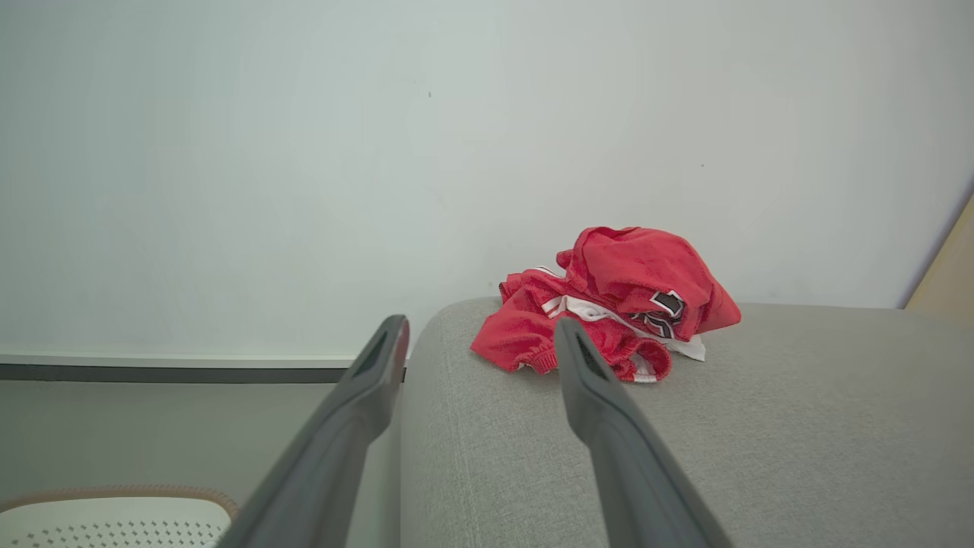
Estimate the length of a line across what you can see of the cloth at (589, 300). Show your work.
Actual span ~ 26.4 cm
Opposite edges: (500, 292), (739, 314)
Apparent span = sqrt((739 - 500)**2 + (314 - 292)**2) = 240 px
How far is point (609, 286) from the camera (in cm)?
33.9
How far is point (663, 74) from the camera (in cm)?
64.9
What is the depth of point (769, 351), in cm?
42.2
